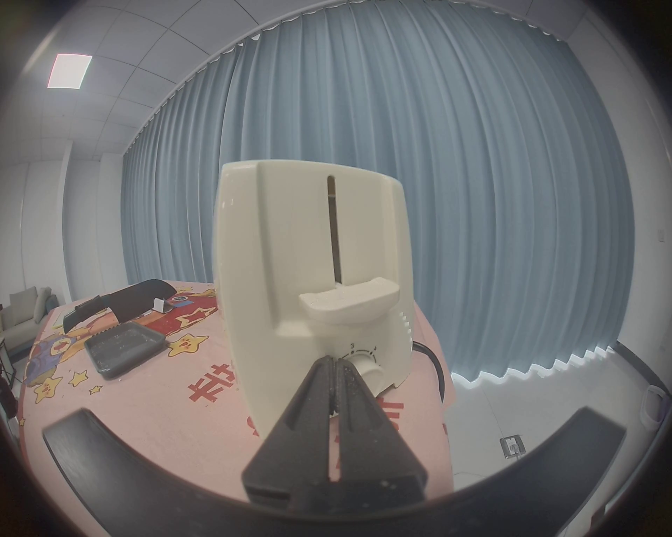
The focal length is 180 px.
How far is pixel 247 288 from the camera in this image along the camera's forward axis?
7.4 cm

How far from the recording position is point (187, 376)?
0.133 m

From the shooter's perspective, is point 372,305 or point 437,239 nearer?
point 372,305

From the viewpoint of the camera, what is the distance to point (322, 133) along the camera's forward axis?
0.863m

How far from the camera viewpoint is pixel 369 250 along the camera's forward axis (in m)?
0.102

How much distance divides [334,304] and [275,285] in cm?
2.8

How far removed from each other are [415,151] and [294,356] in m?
0.962

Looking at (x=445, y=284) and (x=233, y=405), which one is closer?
(x=233, y=405)

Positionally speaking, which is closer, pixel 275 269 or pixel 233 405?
pixel 275 269

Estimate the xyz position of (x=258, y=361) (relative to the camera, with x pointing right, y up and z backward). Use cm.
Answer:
(-3.7, -4.5, -7.8)

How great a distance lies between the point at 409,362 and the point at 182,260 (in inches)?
75.18

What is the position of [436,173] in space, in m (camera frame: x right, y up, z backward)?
(0.475, 0.448, -0.734)

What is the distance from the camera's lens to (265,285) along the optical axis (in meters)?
0.076

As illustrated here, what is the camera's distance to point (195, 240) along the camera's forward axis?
1.247 m

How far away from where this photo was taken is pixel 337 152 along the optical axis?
83.0 centimetres

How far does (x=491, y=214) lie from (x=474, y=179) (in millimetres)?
184

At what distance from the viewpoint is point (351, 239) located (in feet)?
0.318
